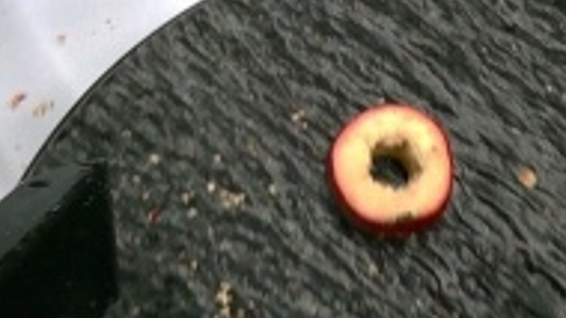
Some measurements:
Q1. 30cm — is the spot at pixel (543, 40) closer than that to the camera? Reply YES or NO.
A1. YES.

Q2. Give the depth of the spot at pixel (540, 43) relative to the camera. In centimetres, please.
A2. Around 15.4cm.

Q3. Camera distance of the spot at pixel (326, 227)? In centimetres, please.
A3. Around 15.8cm.

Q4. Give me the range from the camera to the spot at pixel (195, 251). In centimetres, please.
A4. Around 16.0cm.

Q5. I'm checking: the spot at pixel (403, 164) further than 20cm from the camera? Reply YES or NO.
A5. NO.

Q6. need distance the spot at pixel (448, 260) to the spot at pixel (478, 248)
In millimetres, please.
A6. Around 8mm.

